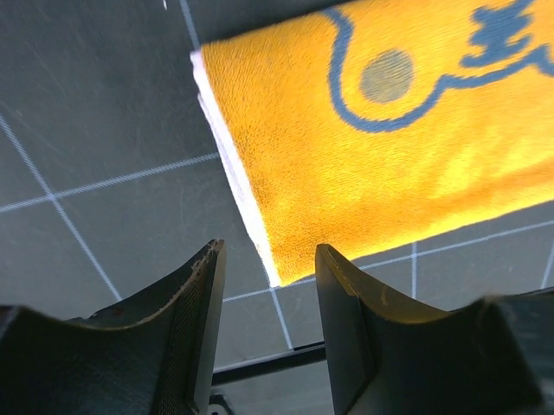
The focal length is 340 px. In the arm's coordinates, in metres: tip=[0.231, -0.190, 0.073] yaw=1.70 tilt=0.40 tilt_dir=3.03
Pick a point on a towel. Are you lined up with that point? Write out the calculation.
Towel: at (379, 125)
Where the gripper would land: (263, 208)
Error right in the picture ≈ 0.060 m
Error up in the picture ≈ 0.044 m
Picture right, in the arm's axes = (cos(yaw), sin(yaw)) = (cos(1.70), sin(1.70)) = (-0.129, 0.992)
Picture up, in the arm's axes = (-sin(yaw), cos(yaw)) = (-0.992, -0.129)
Move = error right × picture right + error up × picture up = 0.060 × (-0.129, 0.992) + 0.044 × (-0.992, -0.129) = (-0.051, 0.054) m
New position = tip + move = (0.231, -0.190) + (-0.051, 0.054) = (0.180, -0.136) m
Length of the move = √((-0.051)² + 0.054²) = 0.074 m
Lined up (within 0.02 m)? 0.074 ≥ 0.02, so no
